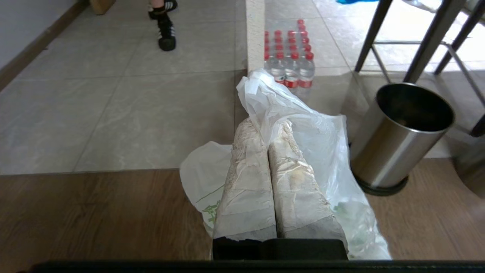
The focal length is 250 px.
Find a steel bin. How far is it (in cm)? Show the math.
Location: (401, 137)
Edges: (365, 114), (421, 158)
Span in pixels = √((421 - 365)² + (158 - 114)²) = 71 px
True span ≈ 19.2 cm
Distance = focal length · true span / span in pixels = 250 · 19.2 / 71 = 67.6 cm
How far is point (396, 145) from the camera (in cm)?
65.2
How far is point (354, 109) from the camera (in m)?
1.085
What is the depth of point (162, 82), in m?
1.267
